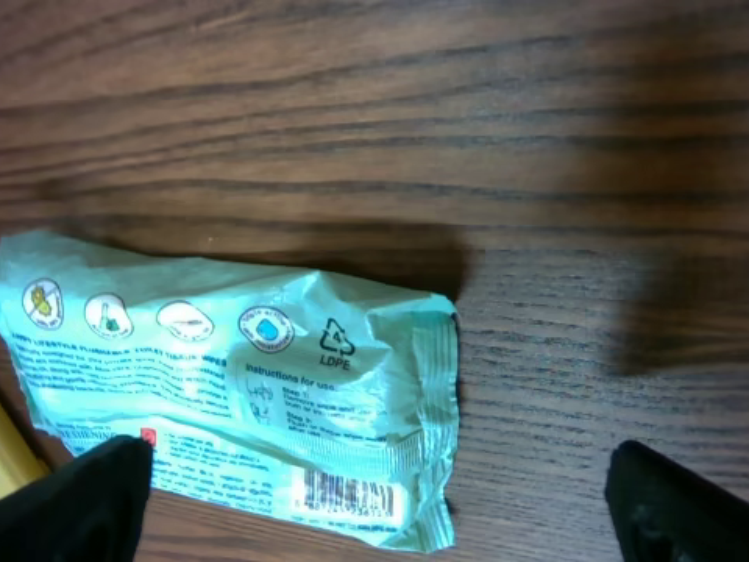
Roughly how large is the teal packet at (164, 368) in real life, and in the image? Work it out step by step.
True span ≈ 12.1 cm
Endpoints: (0, 333), (456, 431)
Apparent span = √((456 - 0)² + (431 - 333)²) = 466 px
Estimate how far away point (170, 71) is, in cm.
11.5
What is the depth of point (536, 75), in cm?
9.1
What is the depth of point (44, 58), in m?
0.125
